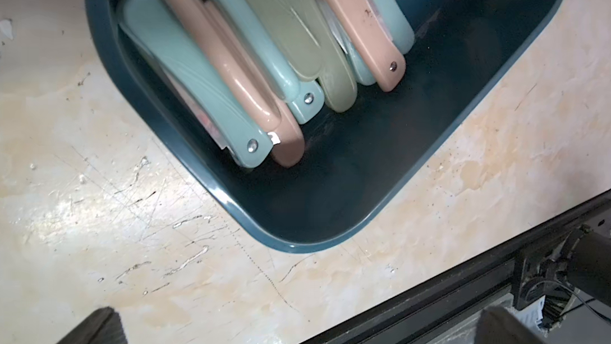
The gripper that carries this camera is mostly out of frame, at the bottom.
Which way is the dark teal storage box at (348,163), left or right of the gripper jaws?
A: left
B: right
B
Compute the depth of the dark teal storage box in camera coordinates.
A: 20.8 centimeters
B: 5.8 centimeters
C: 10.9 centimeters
A
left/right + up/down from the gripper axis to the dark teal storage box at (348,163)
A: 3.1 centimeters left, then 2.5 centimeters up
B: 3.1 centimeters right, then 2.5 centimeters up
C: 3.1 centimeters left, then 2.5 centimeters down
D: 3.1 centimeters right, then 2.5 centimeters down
D
